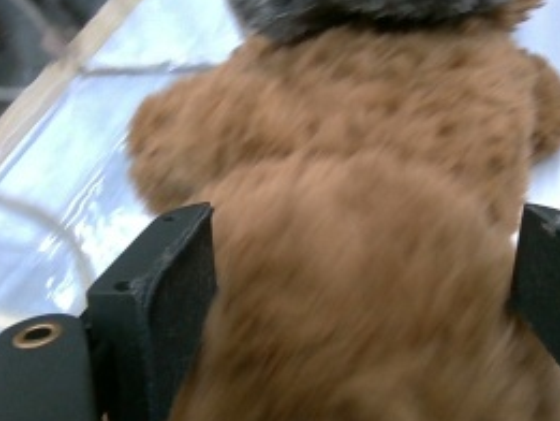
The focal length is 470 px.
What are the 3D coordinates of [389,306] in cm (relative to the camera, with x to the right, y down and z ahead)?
(2.2, 1.9, 9.4)

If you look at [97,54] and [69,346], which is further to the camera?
[97,54]

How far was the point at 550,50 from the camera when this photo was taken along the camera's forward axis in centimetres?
29.9

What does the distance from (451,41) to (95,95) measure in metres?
0.344

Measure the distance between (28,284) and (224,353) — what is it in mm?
274

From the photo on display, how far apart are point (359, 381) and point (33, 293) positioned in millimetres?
272

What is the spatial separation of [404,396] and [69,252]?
0.278 metres

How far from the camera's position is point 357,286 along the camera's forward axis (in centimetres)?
9.4

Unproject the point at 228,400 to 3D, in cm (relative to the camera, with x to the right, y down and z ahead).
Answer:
(-0.9, 3.6, 9.0)

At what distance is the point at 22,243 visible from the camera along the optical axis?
34.5 centimetres

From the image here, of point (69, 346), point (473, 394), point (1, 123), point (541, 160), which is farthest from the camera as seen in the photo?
point (1, 123)

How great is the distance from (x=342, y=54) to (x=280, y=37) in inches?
1.16

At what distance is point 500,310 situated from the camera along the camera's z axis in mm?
92

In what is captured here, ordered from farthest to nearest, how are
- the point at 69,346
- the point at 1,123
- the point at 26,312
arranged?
the point at 1,123, the point at 26,312, the point at 69,346

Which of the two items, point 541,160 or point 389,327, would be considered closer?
point 389,327

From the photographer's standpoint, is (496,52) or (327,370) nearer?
(327,370)

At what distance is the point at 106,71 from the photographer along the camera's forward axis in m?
0.448

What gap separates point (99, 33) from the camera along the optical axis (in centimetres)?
47.1

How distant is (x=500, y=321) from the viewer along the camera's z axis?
0.300 ft

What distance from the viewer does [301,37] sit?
18.8 centimetres

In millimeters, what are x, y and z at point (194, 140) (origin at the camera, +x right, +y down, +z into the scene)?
(-31, -26, 177)

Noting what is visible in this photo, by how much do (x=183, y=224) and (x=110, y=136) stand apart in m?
0.325

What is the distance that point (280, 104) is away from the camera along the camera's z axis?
168 millimetres
